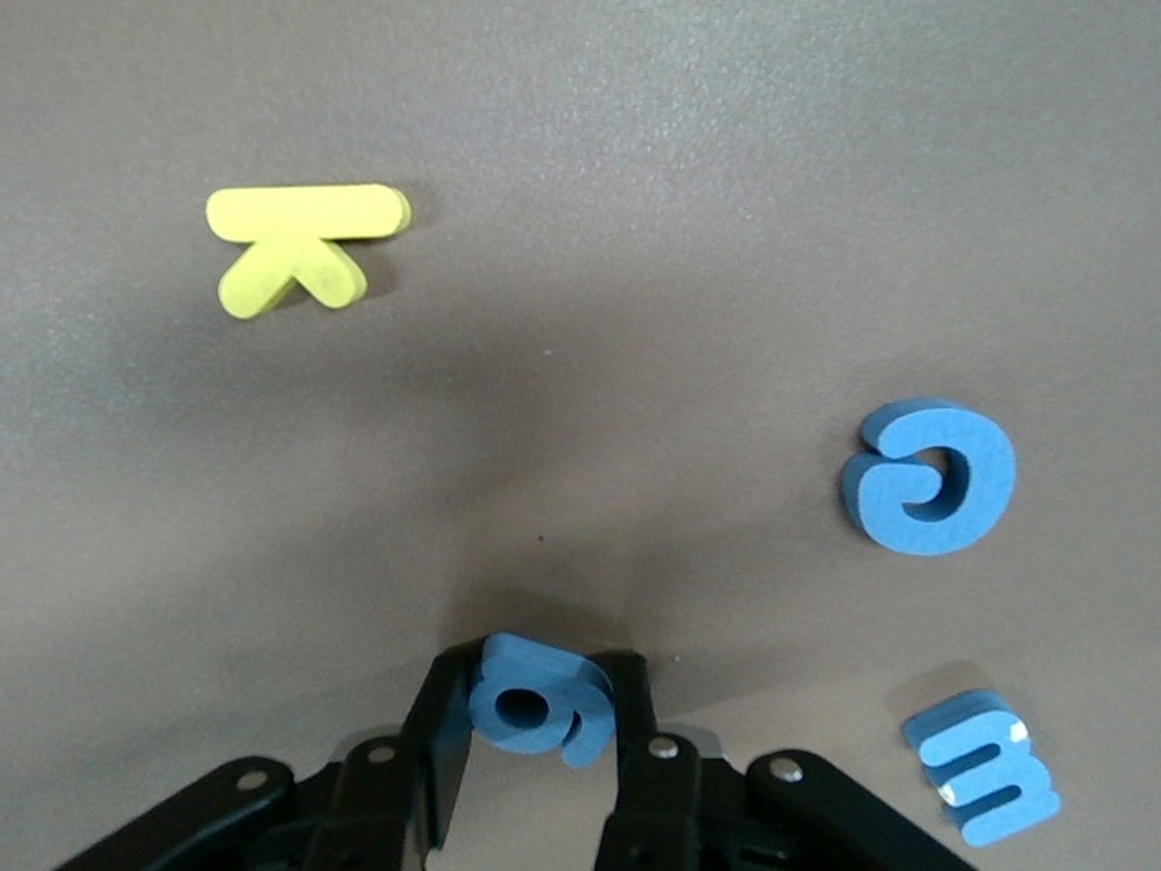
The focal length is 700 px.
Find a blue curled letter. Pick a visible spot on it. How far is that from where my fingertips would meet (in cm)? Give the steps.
Where the fingertips would meet: at (538, 694), depth ≈ 16.4 cm
Blue curled letter: at (917, 512), depth ≈ 14.2 cm
Ahead = object depth − fingertip depth = 14.2 − 16.4 = -2.2 cm
Right of the fingertips ≈ 7.9 cm
Down from the fingertips ≈ -4.5 cm
Total distance = √(ahead² + right² + down²) = √((-2.2)² + 7.9² + (-4.5)²) = 9.4 cm
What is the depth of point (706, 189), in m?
0.13
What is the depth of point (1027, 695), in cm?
16.3
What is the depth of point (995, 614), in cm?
15.6
